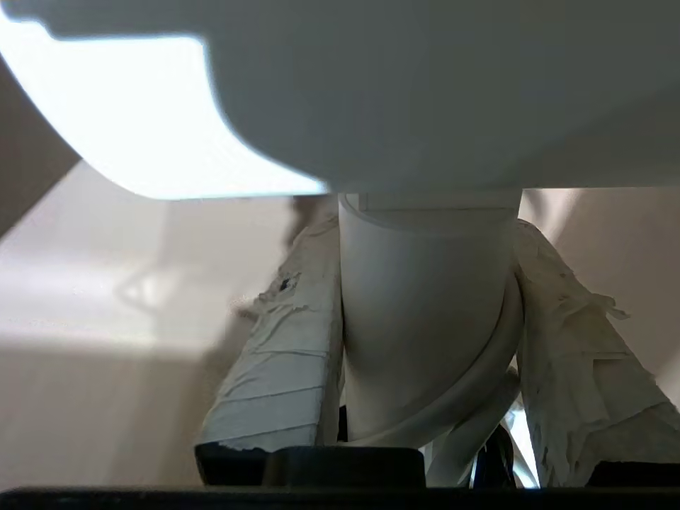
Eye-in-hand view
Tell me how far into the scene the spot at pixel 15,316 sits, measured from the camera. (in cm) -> 28.3 centimeters
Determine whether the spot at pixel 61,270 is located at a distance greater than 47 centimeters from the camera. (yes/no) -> no
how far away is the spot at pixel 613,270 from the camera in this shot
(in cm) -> 34.1 centimeters
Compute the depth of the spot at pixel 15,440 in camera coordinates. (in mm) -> 264 millimeters
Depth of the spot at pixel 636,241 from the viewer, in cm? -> 32.0 centimeters
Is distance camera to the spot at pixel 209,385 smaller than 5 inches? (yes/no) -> no
